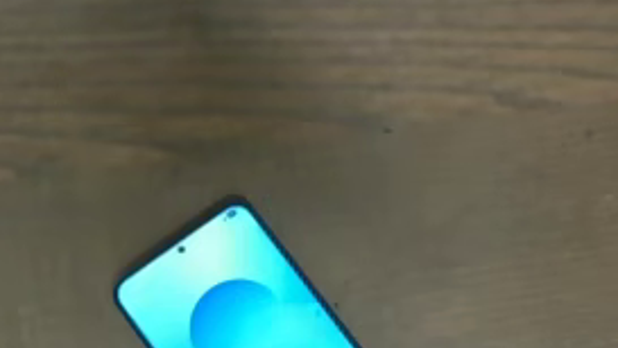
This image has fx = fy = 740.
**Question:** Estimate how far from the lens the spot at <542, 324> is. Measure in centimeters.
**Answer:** Approximately 34.9 cm.

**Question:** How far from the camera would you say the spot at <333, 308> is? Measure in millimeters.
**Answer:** Approximately 343 mm.

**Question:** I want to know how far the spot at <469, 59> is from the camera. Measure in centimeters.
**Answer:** Approximately 39.2 cm.

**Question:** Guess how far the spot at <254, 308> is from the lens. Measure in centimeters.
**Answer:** Approximately 33.0 cm.

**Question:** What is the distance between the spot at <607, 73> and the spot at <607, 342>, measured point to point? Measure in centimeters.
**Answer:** Approximately 14.6 cm.

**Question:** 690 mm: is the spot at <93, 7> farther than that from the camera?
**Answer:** No.

